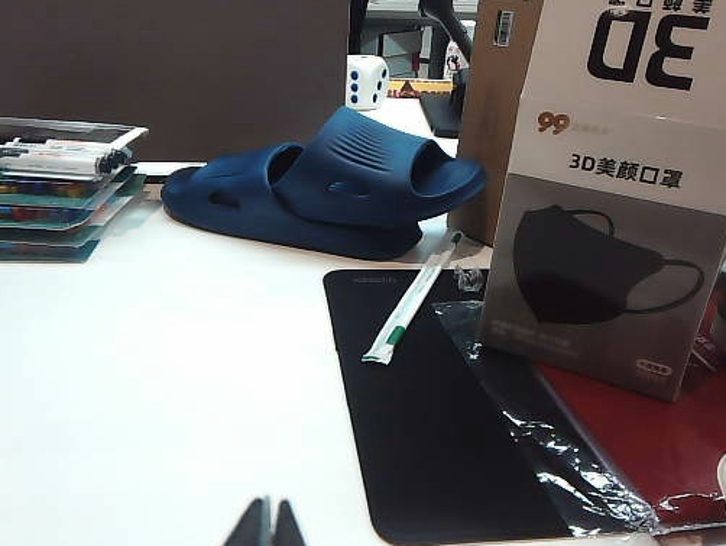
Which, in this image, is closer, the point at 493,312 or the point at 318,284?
the point at 493,312

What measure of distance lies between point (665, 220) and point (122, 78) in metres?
0.576

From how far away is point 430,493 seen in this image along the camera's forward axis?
0.336 meters

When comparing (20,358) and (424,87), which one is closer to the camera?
(20,358)

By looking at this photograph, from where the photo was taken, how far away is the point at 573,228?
1.287 ft

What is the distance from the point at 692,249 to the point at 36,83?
655 millimetres

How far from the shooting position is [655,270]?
37.9 centimetres

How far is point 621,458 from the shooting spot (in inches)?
14.42

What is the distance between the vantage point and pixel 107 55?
693 millimetres

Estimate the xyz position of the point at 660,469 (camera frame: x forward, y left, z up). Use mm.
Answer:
(360, -157, -104)

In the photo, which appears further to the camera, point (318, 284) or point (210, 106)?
point (210, 106)

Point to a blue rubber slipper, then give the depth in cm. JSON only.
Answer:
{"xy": [331, 181], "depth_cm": 57.2}

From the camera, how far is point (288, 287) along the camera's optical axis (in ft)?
1.750

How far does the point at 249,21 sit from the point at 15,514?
1.799ft

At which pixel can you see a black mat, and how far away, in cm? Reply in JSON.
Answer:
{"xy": [440, 422], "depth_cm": 38.6}

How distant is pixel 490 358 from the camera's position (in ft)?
1.464

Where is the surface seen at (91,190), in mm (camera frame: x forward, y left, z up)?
(583, 245, 74)

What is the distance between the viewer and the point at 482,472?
1.151 feet

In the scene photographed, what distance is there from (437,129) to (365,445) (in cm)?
74.5
